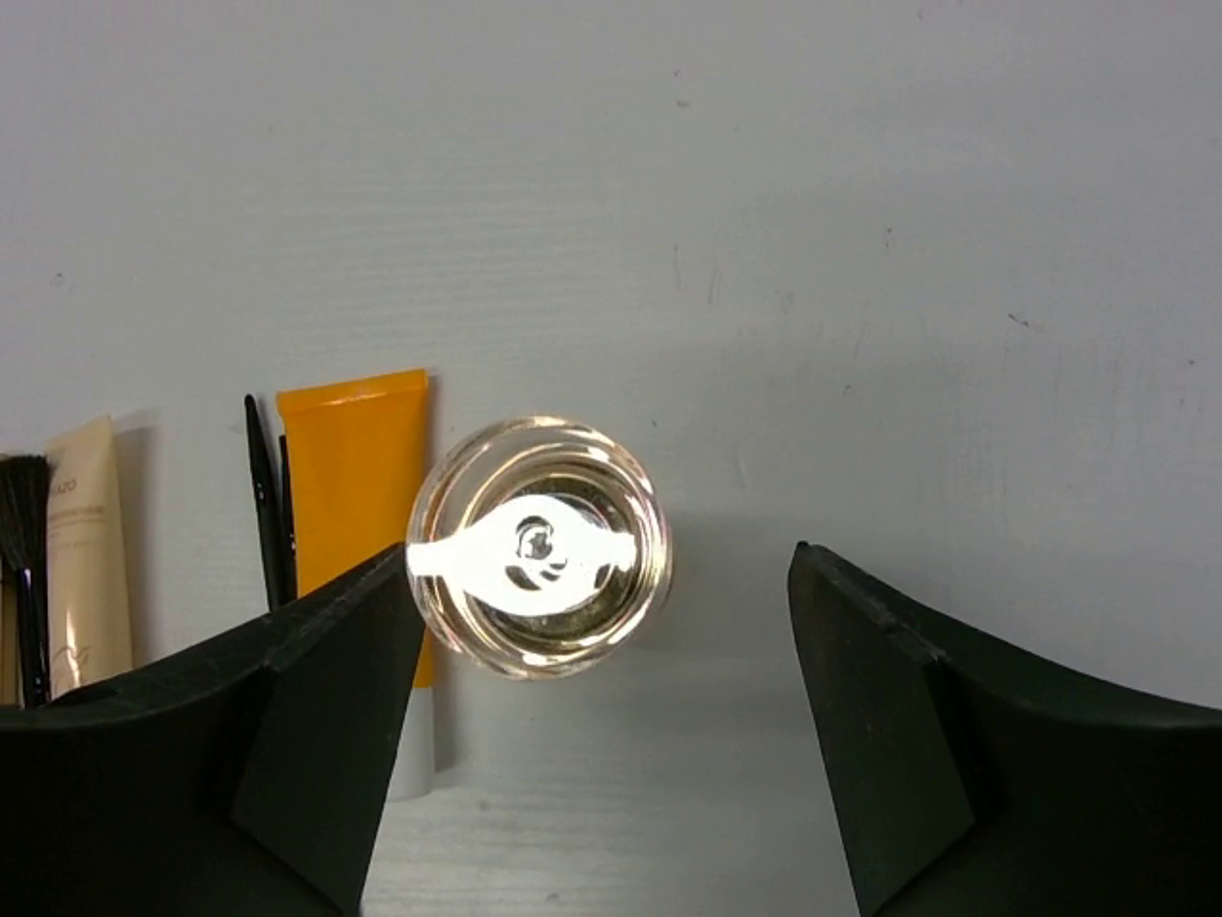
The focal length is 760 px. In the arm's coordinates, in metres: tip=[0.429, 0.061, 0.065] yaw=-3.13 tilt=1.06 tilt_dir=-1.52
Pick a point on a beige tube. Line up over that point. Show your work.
Beige tube: pixel (86, 564)
Going straight down, the gripper lands at: (604, 561)
Offset right in the picture ~ -0.151 m
Offset up in the picture ~ 0.004 m
Picture right, in the arm's axes = (cos(yaw), sin(yaw)) = (cos(-3.13), sin(-3.13)) = (-1.000, -0.012)
Picture up, in the arm's axes = (-sin(yaw), cos(yaw)) = (0.012, -1.000)
Move = offset right * picture right + offset up * picture up = -0.151 * (-1.000, -0.012) + 0.004 * (0.012, -1.000) = (0.151, -0.002) m
Target = tip + move = (0.429, 0.061) + (0.151, -0.002) = (0.580, 0.059) m
Distance to move = sqrt(0.151**2 + (-0.002)**2) = 0.151 m
Lined up before moving (within 0.02 m)? 0.151 >= 0.02, so no
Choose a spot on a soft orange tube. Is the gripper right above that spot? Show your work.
Soft orange tube: pixel (358, 434)
Going straight down, the gripper lands at: (604, 561)
Offset right in the picture ~ -0.075 m
Offset up in the picture ~ 0.040 m
Picture right, in the arm's axes = (cos(yaw), sin(yaw)) = (cos(-3.13), sin(-3.13)) = (-1.000, -0.012)
Picture up, in the arm's axes = (-sin(yaw), cos(yaw)) = (0.012, -1.000)
Move = offset right * picture right + offset up * picture up = -0.075 * (-1.000, -0.012) + 0.040 * (0.012, -1.000) = (0.075, -0.039) m
Target = tip + move = (0.429, 0.061) + (0.075, -0.039) = (0.504, 0.022) m
Distance to move = sqrt(0.075**2 + (-0.039)**2) = 0.085 m
Lined up (within 0.02 m)? 0.085 >= 0.02, so no
